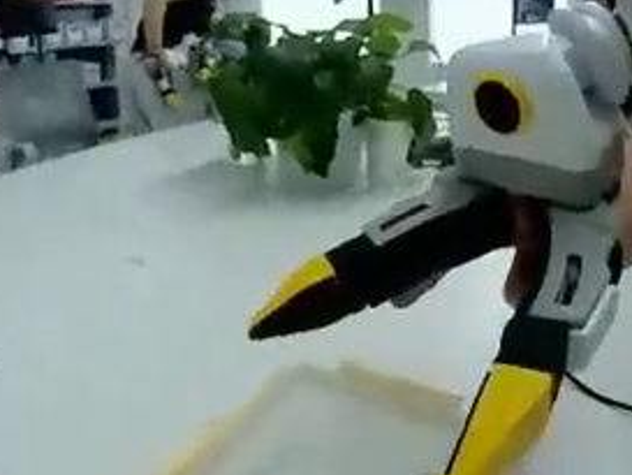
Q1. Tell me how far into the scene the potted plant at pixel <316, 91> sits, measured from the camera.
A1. 0.665 meters

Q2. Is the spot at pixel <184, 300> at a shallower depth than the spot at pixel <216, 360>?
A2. No

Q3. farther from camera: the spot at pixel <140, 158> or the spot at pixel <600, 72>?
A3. The spot at pixel <140, 158>

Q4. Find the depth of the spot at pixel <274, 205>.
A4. 0.681 meters

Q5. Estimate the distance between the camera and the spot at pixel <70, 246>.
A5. 0.526 meters

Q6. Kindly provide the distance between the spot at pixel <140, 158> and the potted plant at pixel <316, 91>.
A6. 0.466 meters

